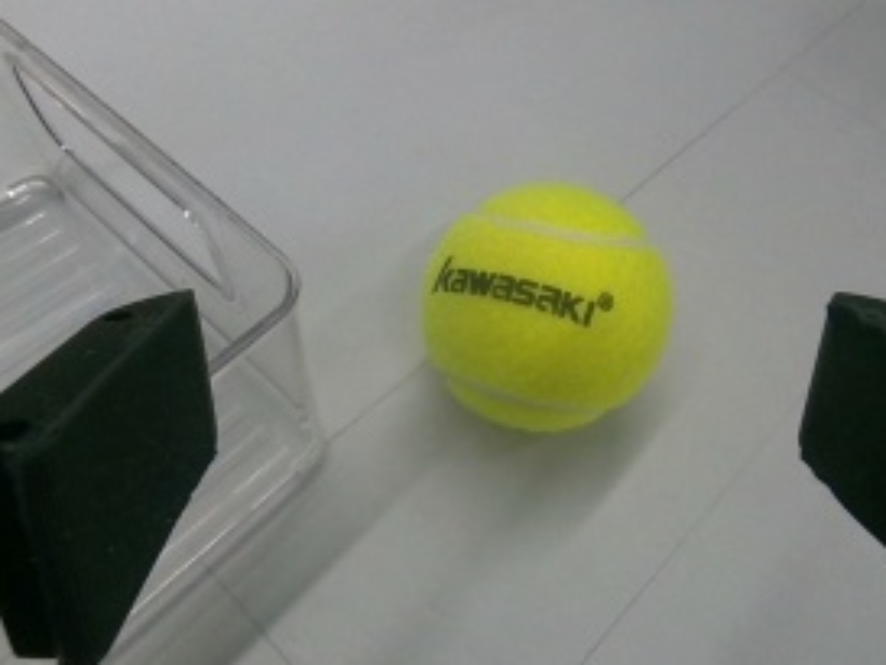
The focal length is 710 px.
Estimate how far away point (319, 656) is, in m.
0.174
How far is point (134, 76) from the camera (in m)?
0.273
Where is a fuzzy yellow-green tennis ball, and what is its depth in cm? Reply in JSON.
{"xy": [546, 306], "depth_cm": 16.1}
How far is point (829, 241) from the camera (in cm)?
25.7
